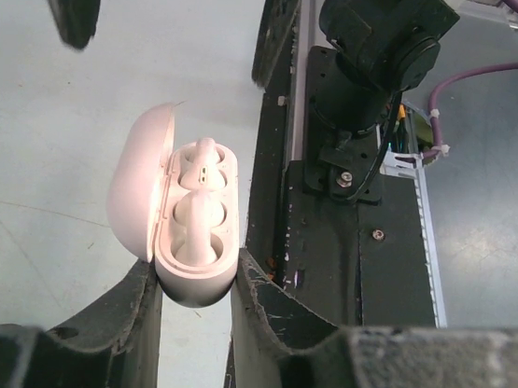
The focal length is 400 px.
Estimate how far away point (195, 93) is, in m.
0.402
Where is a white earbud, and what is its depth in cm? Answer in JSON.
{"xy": [194, 255], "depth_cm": 11.0}
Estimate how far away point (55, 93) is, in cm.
37.8
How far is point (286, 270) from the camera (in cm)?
31.2
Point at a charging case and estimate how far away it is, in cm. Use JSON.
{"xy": [147, 192], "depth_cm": 11.0}
